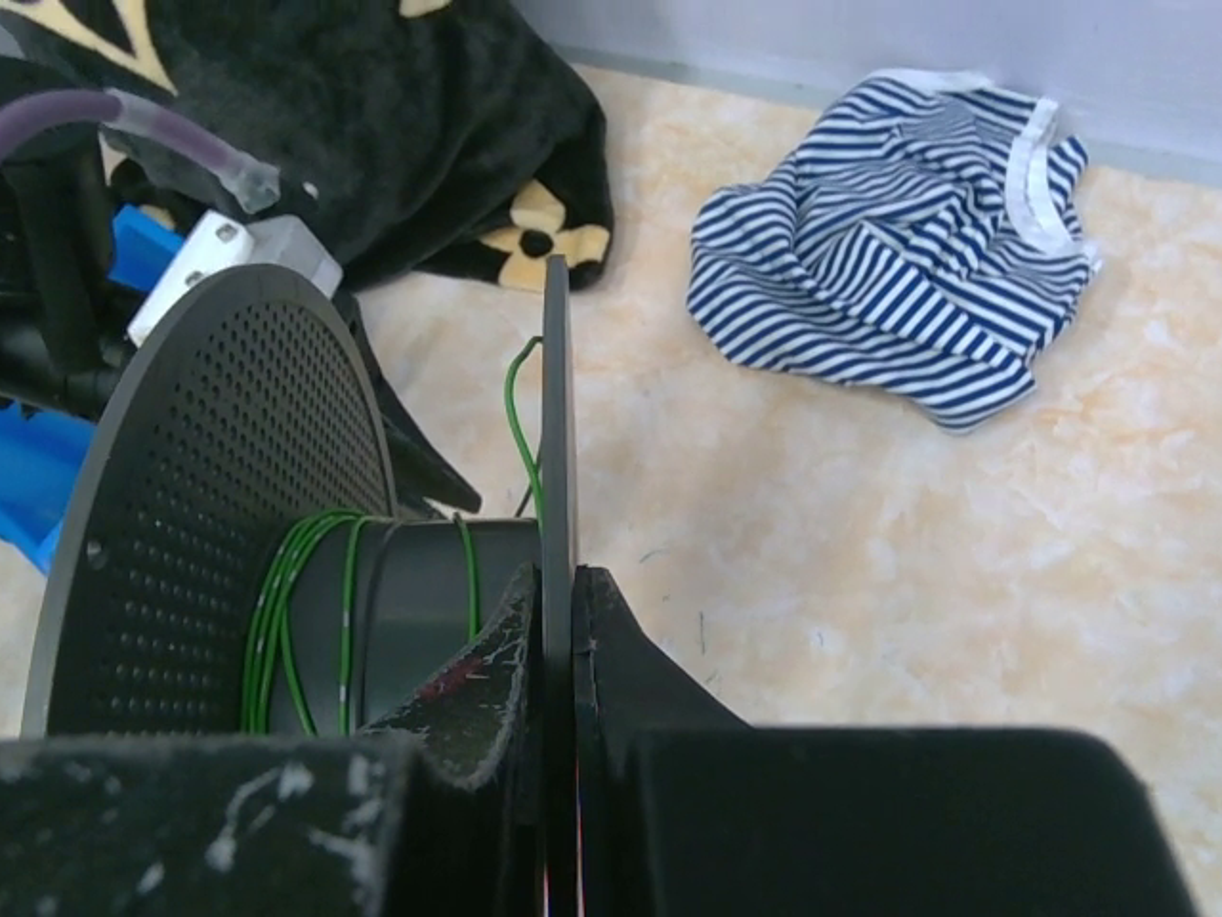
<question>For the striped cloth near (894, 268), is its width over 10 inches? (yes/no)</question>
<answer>No</answer>
